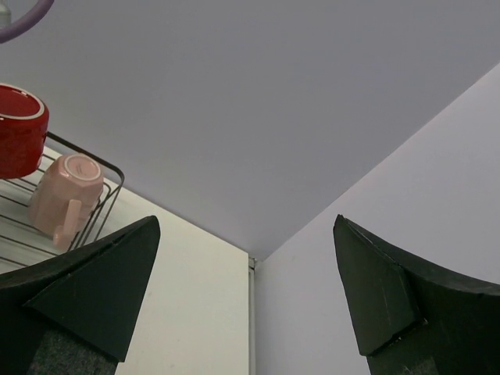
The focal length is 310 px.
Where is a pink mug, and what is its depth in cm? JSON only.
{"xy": [66, 194], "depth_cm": 42.1}
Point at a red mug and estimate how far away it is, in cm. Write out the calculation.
Pixel: (23, 112)
Opposite edges: (24, 91), (24, 176)
Size in the image = 176 - 91 = 85 px
Actual size ~ 10.4 cm
Depth = focal length * actual size / size in the image = 310 * 10.4 / 85 = 37.9 cm
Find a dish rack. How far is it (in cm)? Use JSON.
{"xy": [25, 246], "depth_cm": 44.3}
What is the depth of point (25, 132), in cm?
34.6
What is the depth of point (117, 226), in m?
0.576
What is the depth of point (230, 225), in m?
0.706
